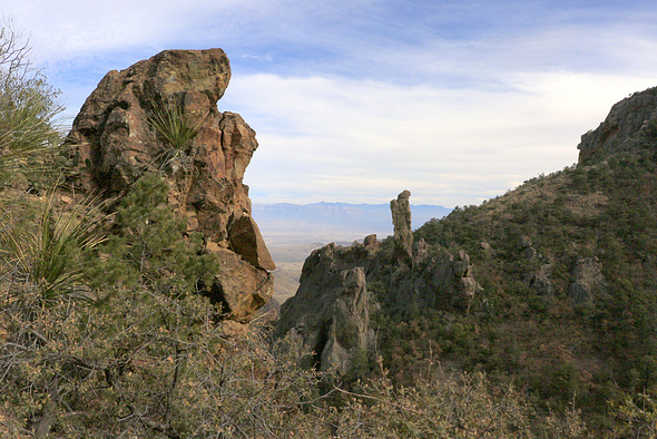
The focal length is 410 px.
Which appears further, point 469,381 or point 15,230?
point 469,381

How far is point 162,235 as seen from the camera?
7271mm

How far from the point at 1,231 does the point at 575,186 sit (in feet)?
150

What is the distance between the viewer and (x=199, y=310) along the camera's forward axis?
5387 millimetres

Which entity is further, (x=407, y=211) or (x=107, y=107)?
(x=407, y=211)

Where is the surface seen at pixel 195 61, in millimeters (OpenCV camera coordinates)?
(-3133, -3706, 9493)

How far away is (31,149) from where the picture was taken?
7384 mm

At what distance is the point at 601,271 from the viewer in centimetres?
3113

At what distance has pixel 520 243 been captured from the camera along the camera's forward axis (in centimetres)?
3593

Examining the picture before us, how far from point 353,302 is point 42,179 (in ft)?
82.2

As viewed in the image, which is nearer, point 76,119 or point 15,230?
point 15,230

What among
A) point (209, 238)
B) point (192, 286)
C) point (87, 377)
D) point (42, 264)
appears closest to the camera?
point (87, 377)

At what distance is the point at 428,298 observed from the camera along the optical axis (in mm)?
34506

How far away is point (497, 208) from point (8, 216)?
4281 cm

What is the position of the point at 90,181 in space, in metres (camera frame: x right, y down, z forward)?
(-4.91, -0.79, 8.33)

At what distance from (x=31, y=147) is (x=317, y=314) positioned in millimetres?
26393

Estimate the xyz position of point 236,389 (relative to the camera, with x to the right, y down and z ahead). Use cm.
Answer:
(-114, 211, 506)

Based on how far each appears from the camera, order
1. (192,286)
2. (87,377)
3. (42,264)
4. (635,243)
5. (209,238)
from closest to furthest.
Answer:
(87,377) < (42,264) < (192,286) < (209,238) < (635,243)

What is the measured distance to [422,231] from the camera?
45.3 metres

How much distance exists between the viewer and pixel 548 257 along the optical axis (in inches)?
1338

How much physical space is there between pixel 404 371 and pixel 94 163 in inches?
1042

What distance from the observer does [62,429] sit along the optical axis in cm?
501

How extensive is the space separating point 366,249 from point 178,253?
3537 cm
